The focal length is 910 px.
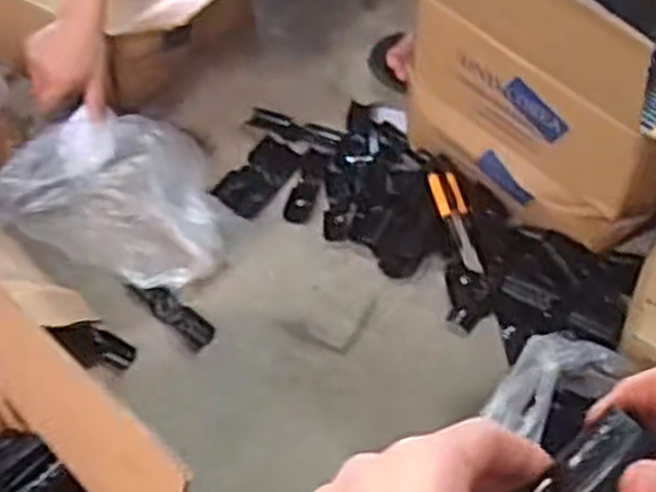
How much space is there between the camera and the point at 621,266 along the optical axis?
42.15 inches

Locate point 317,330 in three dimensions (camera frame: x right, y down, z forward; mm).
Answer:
(-11, 95, 1021)

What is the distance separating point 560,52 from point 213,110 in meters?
0.558

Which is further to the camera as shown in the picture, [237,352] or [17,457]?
[237,352]

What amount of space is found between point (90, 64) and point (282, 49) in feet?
1.095

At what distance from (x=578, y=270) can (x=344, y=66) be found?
1.533ft

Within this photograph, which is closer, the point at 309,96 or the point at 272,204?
the point at 272,204

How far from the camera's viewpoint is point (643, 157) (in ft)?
2.868

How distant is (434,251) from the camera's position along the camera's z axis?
3.433ft

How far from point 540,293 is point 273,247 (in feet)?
1.037

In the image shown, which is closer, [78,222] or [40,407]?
[40,407]

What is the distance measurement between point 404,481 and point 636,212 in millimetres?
732

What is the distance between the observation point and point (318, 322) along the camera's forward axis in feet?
3.368

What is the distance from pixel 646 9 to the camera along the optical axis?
101.5cm

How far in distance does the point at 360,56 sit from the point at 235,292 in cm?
43.1

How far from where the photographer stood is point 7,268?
0.937 meters

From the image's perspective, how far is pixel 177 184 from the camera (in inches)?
43.13

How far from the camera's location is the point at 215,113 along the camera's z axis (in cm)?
126.7

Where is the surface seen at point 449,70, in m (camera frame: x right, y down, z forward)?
(0.136, -0.196, 1.008)

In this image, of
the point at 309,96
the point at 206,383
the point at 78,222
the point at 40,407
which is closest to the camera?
the point at 40,407

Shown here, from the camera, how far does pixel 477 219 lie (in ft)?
3.446

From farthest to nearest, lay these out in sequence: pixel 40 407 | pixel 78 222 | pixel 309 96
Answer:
pixel 309 96 → pixel 78 222 → pixel 40 407

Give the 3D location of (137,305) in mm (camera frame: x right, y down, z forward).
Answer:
(-219, 68, 1044)
